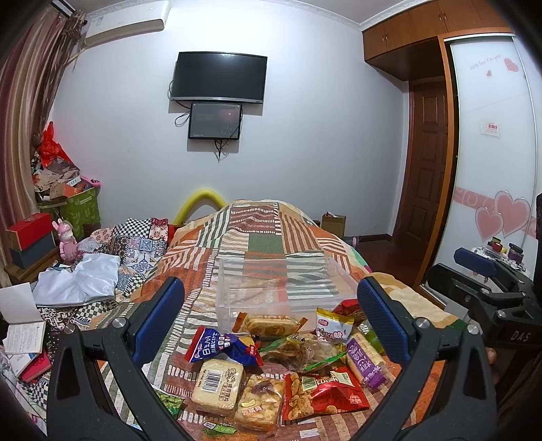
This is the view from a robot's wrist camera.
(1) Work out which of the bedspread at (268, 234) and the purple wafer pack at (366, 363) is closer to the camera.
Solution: purple wafer pack
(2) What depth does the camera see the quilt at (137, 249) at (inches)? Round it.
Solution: 34
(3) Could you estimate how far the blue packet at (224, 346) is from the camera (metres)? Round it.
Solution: 0.23
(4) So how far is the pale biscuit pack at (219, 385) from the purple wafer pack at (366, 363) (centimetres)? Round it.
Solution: 19
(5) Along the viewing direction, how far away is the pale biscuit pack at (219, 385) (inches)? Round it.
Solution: 7
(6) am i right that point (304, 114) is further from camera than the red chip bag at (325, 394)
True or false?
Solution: true
